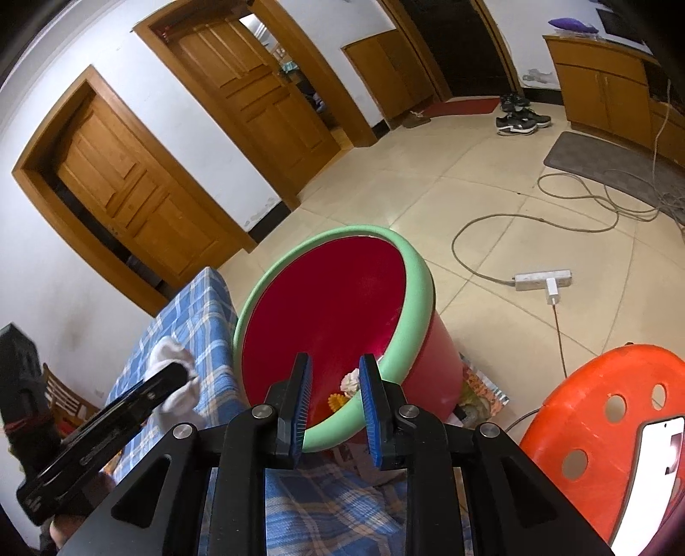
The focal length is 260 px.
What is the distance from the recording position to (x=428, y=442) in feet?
0.205

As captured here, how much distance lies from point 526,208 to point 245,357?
3.414 ft

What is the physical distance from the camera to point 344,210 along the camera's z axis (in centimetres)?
149.4

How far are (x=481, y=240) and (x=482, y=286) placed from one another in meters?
0.205

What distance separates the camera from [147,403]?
0.125m

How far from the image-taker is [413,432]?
0.068 m

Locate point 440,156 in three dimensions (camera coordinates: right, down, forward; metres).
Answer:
(0.605, -0.796, 1.318)

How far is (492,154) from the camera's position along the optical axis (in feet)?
3.543

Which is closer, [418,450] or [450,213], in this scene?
[418,450]

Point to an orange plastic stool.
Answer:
(599, 427)

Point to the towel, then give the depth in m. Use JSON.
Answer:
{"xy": [171, 359], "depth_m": 0.170}

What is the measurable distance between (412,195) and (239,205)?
117.2 cm

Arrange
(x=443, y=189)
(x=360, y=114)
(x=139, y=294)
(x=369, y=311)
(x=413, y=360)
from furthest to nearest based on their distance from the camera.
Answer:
1. (x=360, y=114)
2. (x=139, y=294)
3. (x=443, y=189)
4. (x=369, y=311)
5. (x=413, y=360)

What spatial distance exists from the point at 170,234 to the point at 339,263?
2021 millimetres

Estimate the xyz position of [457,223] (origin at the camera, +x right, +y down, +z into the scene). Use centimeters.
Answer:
(48.0, -27.5, 94.8)

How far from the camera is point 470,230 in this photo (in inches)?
34.86

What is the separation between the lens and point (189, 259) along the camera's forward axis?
196.5 centimetres

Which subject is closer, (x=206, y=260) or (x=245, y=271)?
(x=245, y=271)

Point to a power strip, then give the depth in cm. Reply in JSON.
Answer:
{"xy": [544, 279], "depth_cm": 56.8}

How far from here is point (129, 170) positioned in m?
1.363
